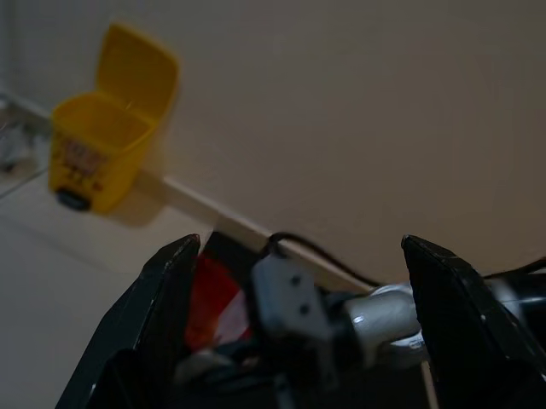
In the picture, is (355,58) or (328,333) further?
(355,58)

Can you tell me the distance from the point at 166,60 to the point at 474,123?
0.785 meters

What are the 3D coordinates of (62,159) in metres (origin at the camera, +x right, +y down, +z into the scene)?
(-0.545, -0.118, 0.877)

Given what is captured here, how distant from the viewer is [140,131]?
0.961 meters

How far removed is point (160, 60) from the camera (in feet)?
2.859

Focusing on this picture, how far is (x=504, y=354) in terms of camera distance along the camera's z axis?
0.064 meters

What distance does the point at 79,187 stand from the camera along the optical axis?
3.005ft

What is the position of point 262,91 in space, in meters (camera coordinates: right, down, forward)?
(-0.028, -0.289, 0.866)

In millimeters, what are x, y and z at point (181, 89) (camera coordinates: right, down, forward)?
(-243, -307, 899)

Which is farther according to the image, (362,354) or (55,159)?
(55,159)

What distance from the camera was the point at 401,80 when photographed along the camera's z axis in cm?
81.6

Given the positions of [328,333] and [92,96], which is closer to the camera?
[328,333]

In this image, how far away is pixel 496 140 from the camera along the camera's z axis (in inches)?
32.92

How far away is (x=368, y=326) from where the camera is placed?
0.260 metres

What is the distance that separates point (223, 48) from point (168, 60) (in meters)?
0.149

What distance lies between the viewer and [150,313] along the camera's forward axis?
7.1cm

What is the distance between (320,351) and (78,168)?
0.867m

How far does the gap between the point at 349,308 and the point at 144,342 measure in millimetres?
223

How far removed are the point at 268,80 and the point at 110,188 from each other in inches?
20.00

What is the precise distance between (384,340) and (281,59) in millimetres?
731

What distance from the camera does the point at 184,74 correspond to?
879 mm
